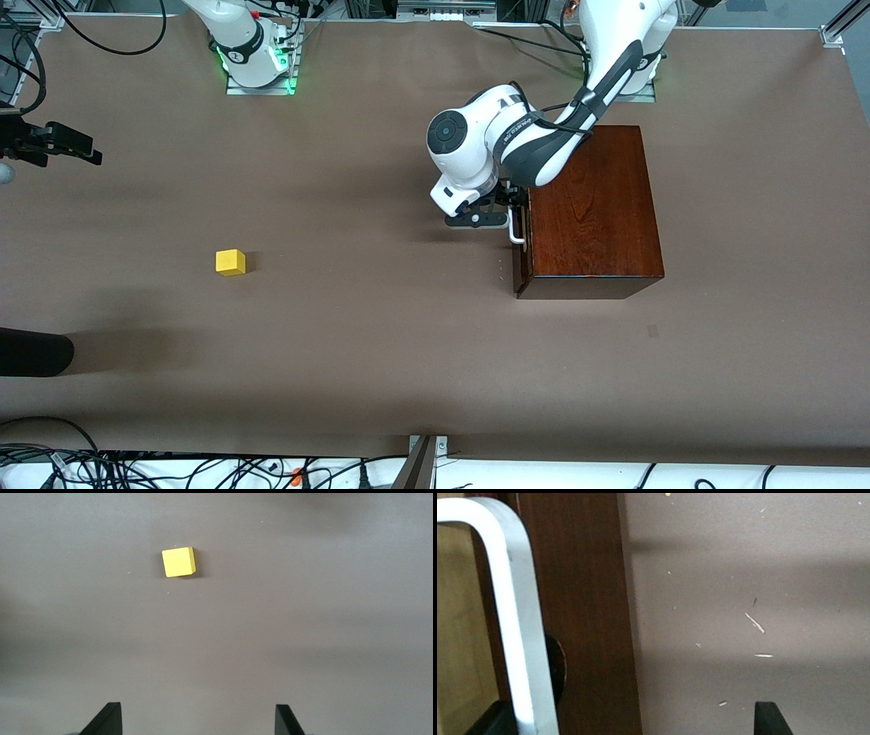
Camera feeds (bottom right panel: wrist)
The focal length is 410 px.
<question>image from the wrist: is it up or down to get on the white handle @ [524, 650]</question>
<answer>Up</answer>
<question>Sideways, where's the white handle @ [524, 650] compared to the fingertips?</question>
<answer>Left 3.4 cm</answer>
